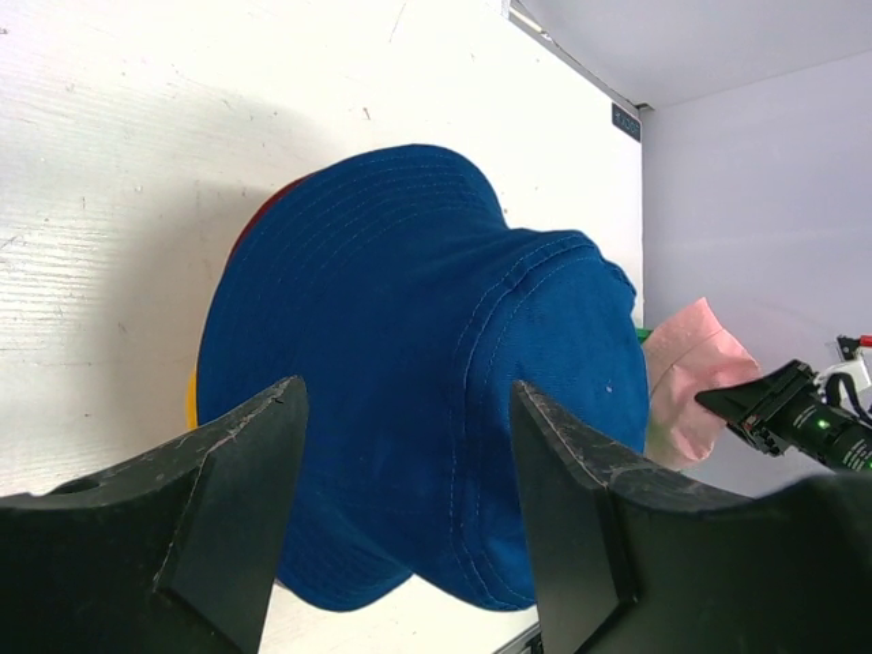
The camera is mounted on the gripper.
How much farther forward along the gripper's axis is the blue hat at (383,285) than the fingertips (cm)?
6.7
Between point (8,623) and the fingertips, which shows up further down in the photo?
point (8,623)
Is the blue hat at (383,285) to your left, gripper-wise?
yep
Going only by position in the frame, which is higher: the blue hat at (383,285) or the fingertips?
the blue hat at (383,285)
